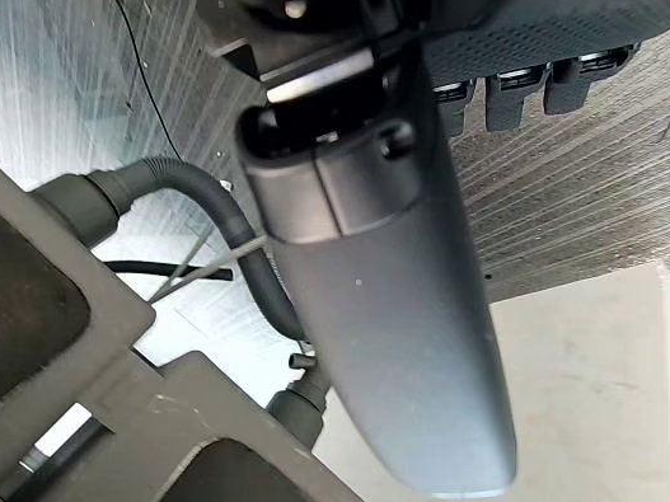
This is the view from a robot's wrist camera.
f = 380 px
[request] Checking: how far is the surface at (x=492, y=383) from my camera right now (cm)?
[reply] Approximately 6.4 cm.
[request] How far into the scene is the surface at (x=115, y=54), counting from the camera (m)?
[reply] The camera is 0.752 m from the surface at (x=115, y=54).
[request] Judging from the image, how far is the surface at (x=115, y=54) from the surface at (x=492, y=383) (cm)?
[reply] I'd say 92.4 cm.
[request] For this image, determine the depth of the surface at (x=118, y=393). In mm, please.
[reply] I'd say 226 mm.
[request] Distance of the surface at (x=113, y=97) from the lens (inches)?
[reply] Roughly 32.9 in from the viewpoint.
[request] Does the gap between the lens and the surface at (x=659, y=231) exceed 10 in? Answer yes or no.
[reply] yes
